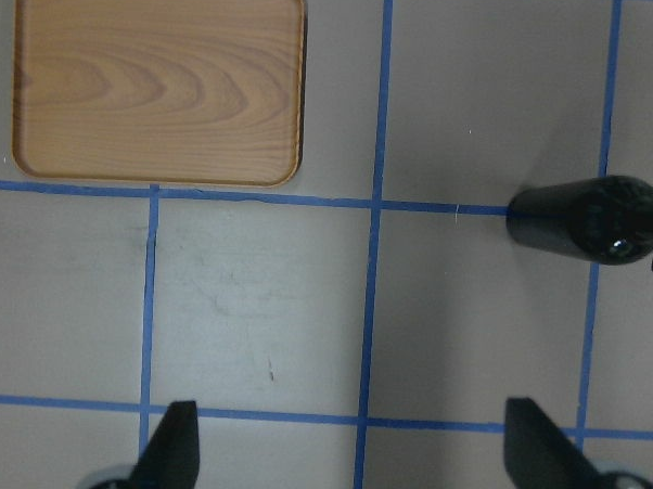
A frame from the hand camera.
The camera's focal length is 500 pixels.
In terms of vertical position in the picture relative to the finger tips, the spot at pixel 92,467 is further down.
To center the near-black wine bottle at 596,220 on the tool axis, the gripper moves 20.5 centimeters to the right and 4.2 centimeters up.
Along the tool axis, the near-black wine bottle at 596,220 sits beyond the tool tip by 22.4 centimeters.
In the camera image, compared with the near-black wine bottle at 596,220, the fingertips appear lower.
